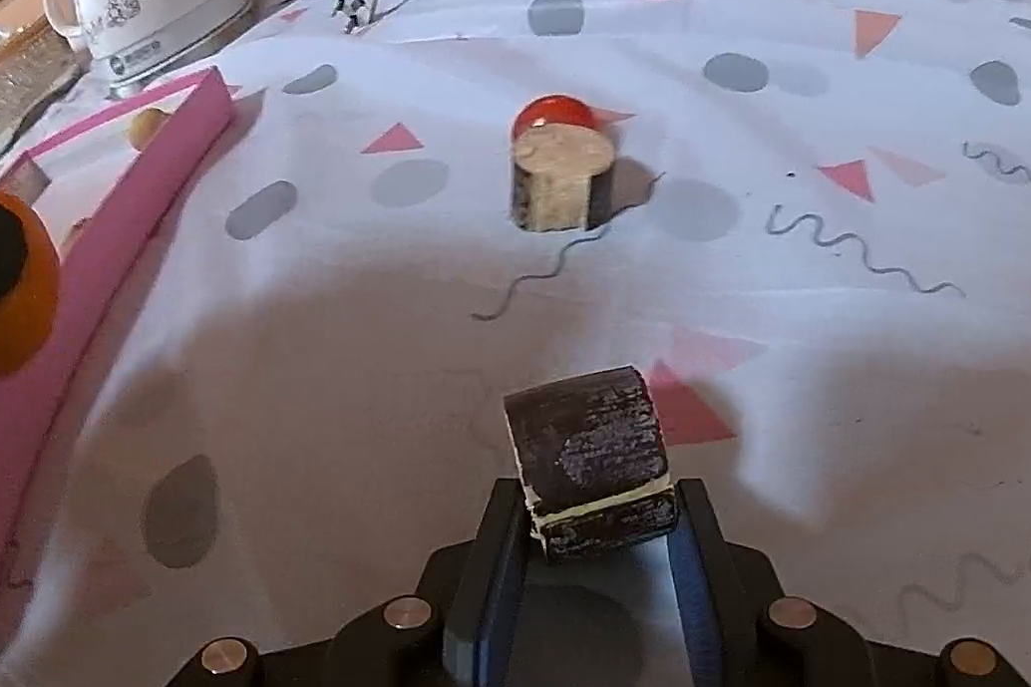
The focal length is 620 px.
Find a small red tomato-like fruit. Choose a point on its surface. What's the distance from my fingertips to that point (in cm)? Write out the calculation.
Where the fingertips would meet: pixel (599, 500), depth ≈ 12.9 cm
Small red tomato-like fruit: pixel (551, 106), depth ≈ 20.8 cm
Forward = object depth - fingertip depth = 20.8 - 12.9 = 7.9 cm
Right of the fingertips ≈ -1.6 cm
Down from the fingertips ≈ -11.6 cm
Total distance = √(forward² + right² + down²) = √(7.9² + (-1.6)² + (-11.6)²) = 14.1 cm
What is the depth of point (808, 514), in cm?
12.5
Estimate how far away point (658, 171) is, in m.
0.213
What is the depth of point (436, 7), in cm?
35.0
